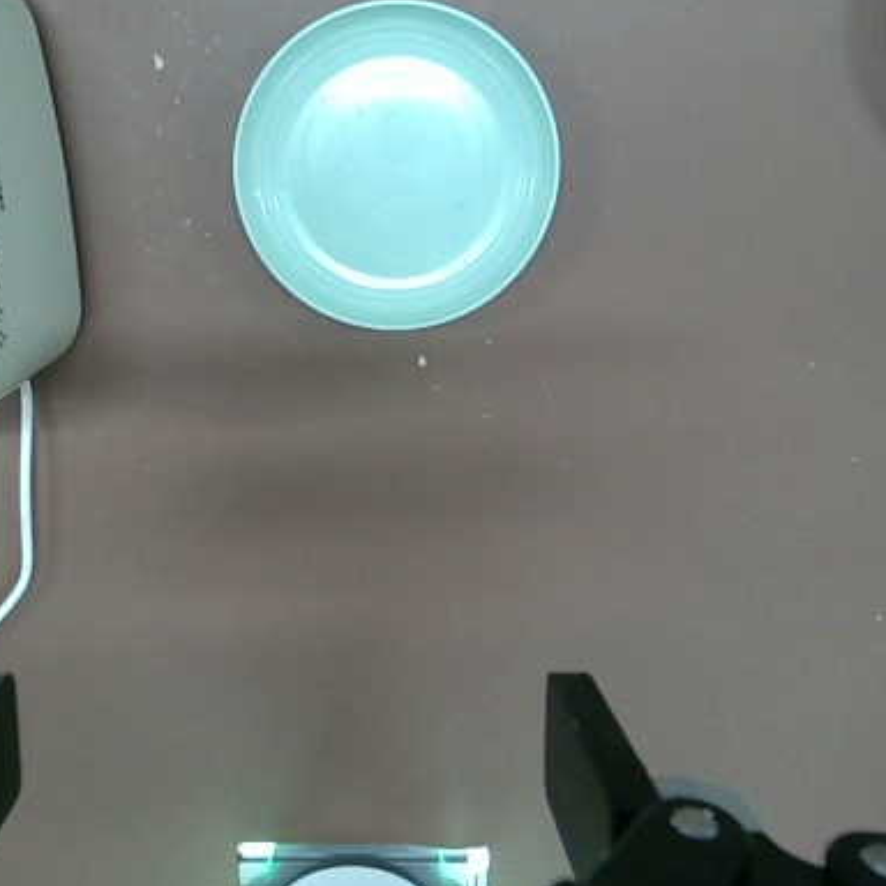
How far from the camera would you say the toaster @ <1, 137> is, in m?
I'd say 0.466 meters.
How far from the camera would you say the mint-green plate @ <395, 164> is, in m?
I'd say 0.564 meters.
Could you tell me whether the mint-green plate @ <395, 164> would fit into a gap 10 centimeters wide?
Nope
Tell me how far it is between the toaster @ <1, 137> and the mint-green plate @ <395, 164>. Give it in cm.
I'd say 23.4 centimeters.
